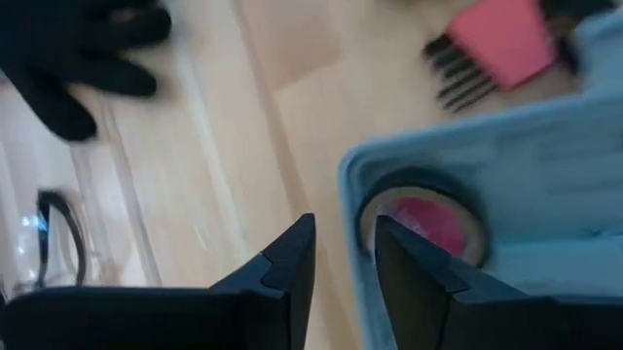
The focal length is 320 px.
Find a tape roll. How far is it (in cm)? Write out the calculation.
Position in the image: (419, 195)
Endpoints: (360, 209), (482, 220)
Size in pixels = √((482 − 360)² + (220 − 209)²) = 122 px
Actual size ≈ 4.2 cm
Distance from the camera = focal length × actual size ÷ size in pixels = 320 × 4.2 ÷ 122 = 11.0 cm
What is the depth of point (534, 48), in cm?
11.3
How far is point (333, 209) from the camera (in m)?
0.15
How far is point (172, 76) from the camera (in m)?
0.20
